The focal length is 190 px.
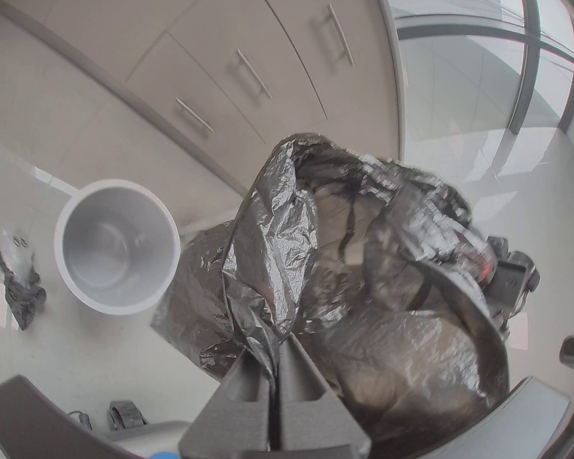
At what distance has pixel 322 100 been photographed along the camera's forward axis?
46.4cm

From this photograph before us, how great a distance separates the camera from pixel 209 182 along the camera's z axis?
79.1 centimetres

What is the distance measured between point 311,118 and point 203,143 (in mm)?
384

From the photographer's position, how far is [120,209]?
31.5 cm

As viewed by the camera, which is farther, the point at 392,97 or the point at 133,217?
the point at 392,97

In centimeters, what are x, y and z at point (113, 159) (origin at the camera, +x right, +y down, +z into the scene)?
(-52.2, -22.2, 40.4)

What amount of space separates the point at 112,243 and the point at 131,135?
37.0 cm

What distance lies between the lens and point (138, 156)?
0.483 metres

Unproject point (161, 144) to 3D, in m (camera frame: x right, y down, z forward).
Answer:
(-0.467, -0.325, 0.569)

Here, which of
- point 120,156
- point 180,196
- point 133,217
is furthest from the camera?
point 180,196

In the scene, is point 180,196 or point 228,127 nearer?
point 228,127

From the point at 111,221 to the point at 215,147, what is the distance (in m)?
0.431

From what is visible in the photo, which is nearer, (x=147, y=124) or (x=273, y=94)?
(x=273, y=94)

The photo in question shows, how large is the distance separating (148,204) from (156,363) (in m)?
0.497

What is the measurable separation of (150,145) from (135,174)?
13.9cm

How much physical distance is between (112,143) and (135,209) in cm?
32.1

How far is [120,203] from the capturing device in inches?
11.61

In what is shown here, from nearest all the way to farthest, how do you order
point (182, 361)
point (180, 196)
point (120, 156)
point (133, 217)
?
point (133, 217)
point (120, 156)
point (182, 361)
point (180, 196)

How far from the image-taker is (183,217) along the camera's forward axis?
637 mm

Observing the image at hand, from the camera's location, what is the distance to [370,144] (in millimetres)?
601

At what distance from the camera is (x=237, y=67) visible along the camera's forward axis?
0.368 m

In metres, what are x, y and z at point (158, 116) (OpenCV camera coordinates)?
(-0.457, -0.418, 0.515)

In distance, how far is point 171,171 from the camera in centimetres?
60.5
